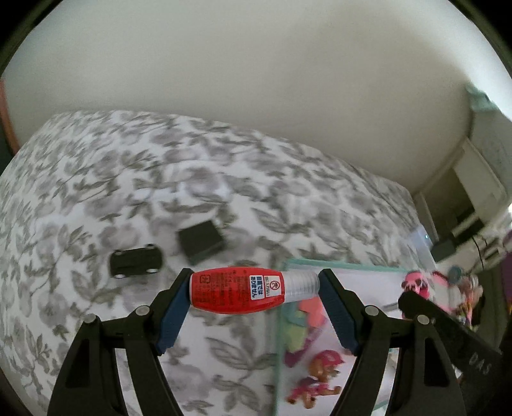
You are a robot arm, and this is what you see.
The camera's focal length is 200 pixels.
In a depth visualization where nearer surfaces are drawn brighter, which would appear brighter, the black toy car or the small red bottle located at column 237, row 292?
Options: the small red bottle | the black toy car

the small red bottle

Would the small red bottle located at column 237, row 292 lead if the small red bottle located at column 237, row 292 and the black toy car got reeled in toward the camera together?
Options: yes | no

yes

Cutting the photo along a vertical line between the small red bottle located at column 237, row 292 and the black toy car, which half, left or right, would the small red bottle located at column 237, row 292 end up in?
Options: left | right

right

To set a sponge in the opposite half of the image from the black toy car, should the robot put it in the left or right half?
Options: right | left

right

